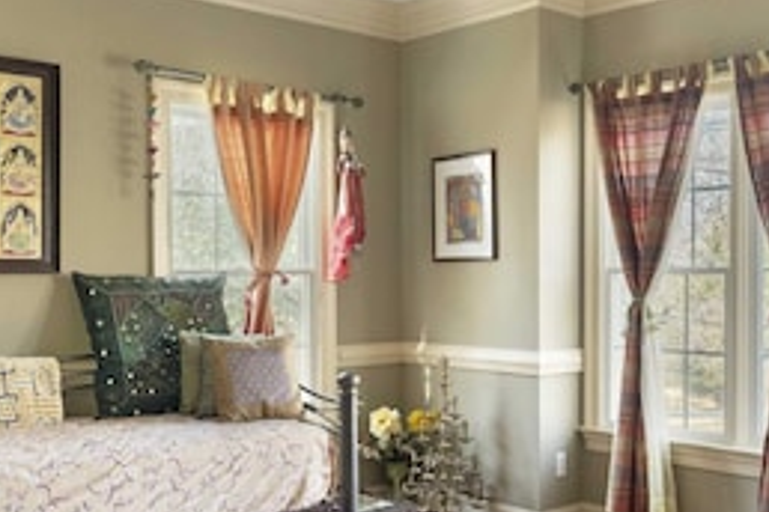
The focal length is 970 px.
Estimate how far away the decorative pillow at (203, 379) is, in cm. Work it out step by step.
Edges: (207, 331), (202, 417)
Actual size ~ 36.1 cm
Size in pixels = sqrt((207 - 202)**2 + (417 - 331)**2) = 86 px
Depth = focal length * actual size / size in pixels = 970 * 36.1 / 86 = 407.2 cm
